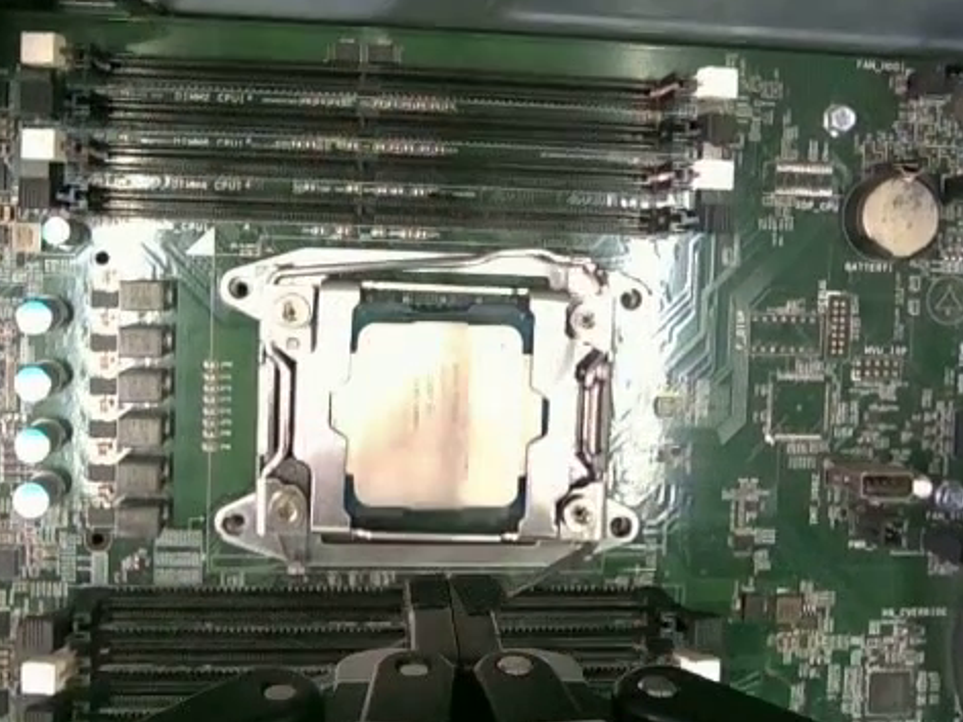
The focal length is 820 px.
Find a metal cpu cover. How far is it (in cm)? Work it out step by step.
Location: (436, 385)
Edge pixels: (260, 406), (610, 412)
Span in pixels = sqrt((610 - 260)^2 + (412 - 406)^2) = 350 px
True span ≈ 8.3 cm
Depth = focal length * true span / span in pixels = 820 * 8.3 / 350 = 19.4 cm
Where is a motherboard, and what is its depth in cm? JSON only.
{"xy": [168, 334], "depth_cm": 18.9}
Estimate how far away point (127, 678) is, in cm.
18.8
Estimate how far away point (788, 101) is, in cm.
20.0
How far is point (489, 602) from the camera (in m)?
0.142
